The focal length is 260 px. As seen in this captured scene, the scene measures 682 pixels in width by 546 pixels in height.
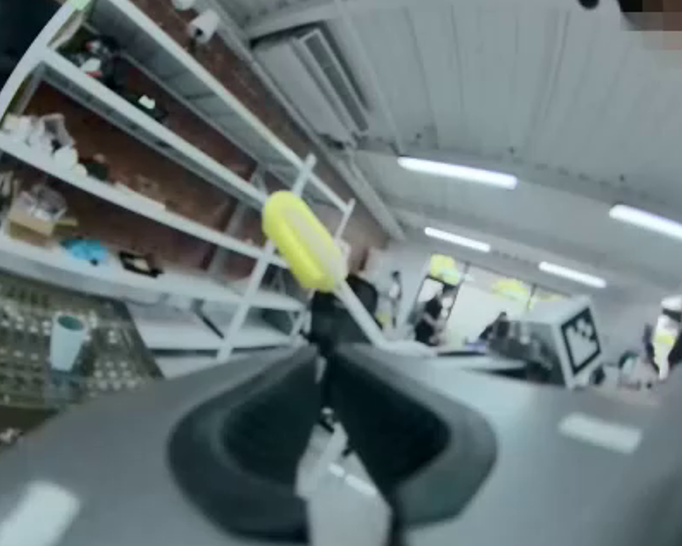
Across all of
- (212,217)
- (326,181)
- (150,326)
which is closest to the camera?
(150,326)

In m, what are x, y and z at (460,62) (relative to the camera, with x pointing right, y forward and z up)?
(0.911, 1.405, 1.468)

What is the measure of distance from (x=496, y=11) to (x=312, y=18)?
1.210 metres

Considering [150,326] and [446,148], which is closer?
[150,326]

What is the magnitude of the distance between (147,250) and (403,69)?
2.605 metres

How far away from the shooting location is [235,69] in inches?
66.70

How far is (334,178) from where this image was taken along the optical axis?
3598 millimetres

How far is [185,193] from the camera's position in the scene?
1873 mm

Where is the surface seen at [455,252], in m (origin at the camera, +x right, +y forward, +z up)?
(2.660, 5.811, 0.417)

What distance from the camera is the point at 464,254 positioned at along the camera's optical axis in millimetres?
5757

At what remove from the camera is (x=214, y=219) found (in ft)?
7.267

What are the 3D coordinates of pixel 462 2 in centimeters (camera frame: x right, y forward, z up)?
(68.4, 83.7, 136.2)

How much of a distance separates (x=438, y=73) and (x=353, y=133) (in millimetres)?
1352

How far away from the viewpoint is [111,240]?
1515 millimetres

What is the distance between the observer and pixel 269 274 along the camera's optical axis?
3.178m

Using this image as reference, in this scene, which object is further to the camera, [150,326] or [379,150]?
[379,150]

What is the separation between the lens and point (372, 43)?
1.513 m

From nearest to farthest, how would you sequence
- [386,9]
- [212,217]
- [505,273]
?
[386,9] → [212,217] → [505,273]

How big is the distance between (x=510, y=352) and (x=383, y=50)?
2.232 metres

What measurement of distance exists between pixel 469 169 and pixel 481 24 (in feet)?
4.281

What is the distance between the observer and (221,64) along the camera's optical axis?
1.575 metres

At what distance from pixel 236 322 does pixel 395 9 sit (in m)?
2.669

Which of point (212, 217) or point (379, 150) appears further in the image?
point (379, 150)
